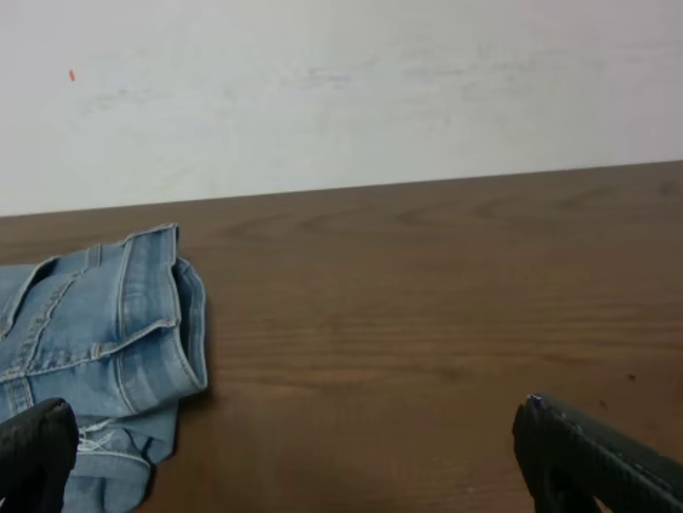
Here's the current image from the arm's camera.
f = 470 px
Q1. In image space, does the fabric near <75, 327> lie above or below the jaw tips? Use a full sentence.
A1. In the shot, the fabric near <75, 327> is above the jaw tips.

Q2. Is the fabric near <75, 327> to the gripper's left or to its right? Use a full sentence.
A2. The fabric near <75, 327> is positioned to the gripper's left.

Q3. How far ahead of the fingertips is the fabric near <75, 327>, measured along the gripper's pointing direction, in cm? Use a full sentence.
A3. For the fingertips to be even with the fabric near <75, 327>, the arm must advance 16.2 cm.

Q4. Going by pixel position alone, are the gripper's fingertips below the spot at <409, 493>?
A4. No.

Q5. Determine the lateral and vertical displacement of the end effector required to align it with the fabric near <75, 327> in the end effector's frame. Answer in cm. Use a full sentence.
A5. The sideways and vertical offset from the gripper's axis to the fabric near <75, 327> is 13.4 cm left and 9.1 cm down.

